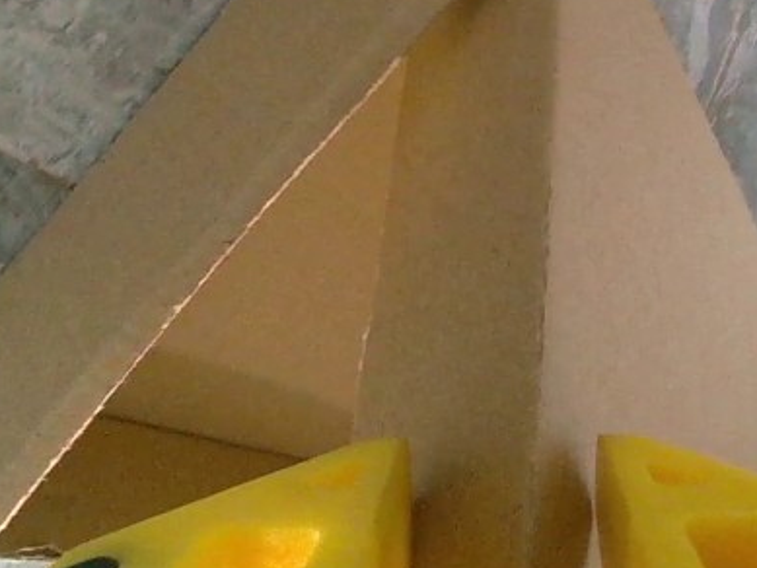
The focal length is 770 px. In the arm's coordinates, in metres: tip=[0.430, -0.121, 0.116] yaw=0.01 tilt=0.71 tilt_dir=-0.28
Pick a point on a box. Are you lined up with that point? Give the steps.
Box: pixel (425, 203)
Going straight down, the gripper lands at: (499, 477)
Error right in the image ≈ 0.015 m, after correcting for the viewing angle (in raw pixels, the point is left of the landing spot)
Error up in the image ≈ 0.014 m
Image right, in the arm's axes = (cos(yaw), sin(yaw)) = (cos(0.01), sin(0.01)) = (1.000, 0.010)
Image up, in the arm's axes = (-sin(yaw), cos(yaw)) = (-0.010, 1.000)
Move = error right × image right + error up × image up = 0.015 × (1.000, 0.010) + 0.014 × (-0.010, 1.000) = (0.015, 0.014) m
New position = tip + move = (0.430, -0.121) + (0.015, 0.014) = (0.445, -0.107) m
Distance to move = √(0.015² + 0.014²) = 0.021 m
Lined up (within 0.02 m)? 0.021 ≥ 0.02, so no
